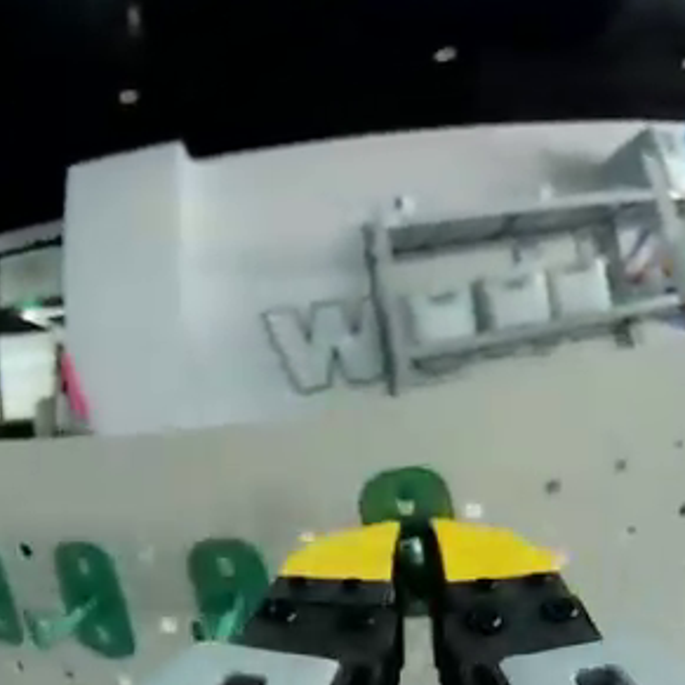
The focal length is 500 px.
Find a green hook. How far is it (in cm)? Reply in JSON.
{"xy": [403, 497], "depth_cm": 11.9}
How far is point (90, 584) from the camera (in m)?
0.117
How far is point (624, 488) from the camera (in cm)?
14.8
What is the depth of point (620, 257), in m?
2.762
